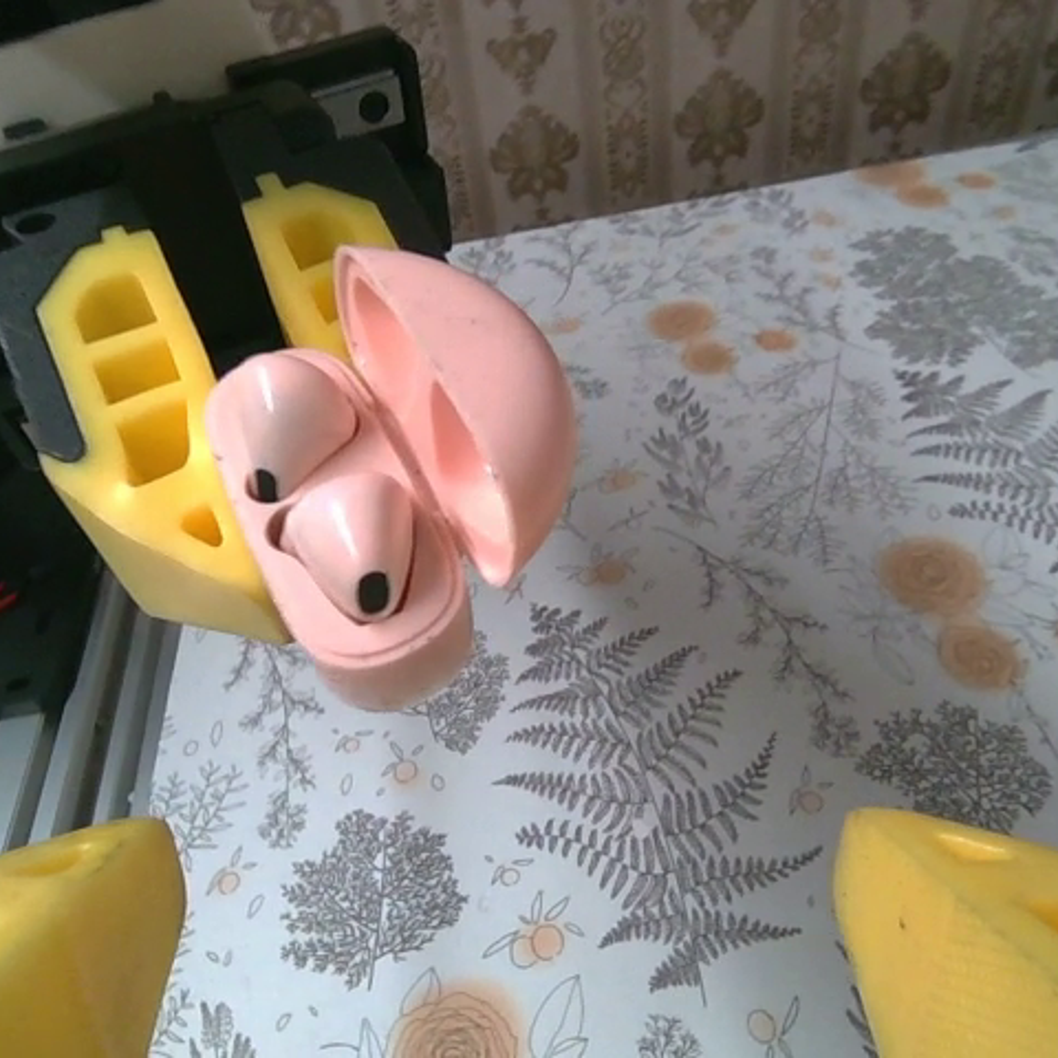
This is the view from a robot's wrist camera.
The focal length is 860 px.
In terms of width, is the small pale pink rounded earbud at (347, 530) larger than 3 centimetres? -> No
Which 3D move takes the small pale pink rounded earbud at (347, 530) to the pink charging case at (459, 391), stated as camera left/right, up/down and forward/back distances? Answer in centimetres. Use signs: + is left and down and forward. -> -1.2, -1.4, -0.2
